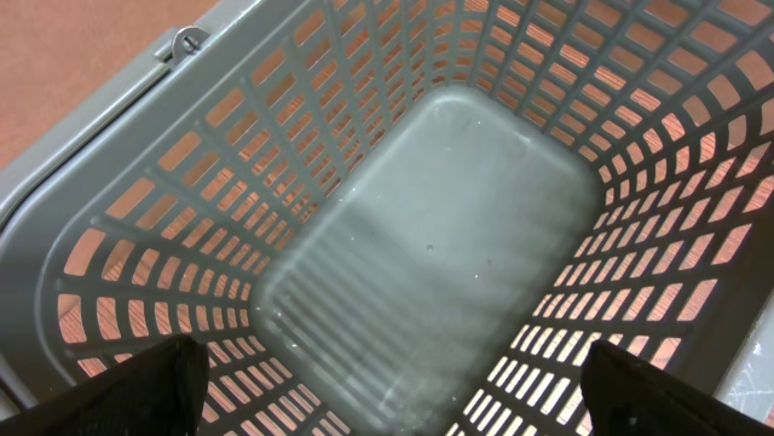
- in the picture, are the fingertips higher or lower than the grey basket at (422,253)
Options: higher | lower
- lower
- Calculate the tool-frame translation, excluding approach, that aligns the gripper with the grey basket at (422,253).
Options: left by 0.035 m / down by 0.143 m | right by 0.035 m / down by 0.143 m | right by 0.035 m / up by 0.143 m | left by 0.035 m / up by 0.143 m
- right by 0.035 m / down by 0.143 m
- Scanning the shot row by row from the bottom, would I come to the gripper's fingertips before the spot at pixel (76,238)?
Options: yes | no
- yes
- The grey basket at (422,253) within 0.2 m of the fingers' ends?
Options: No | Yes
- No
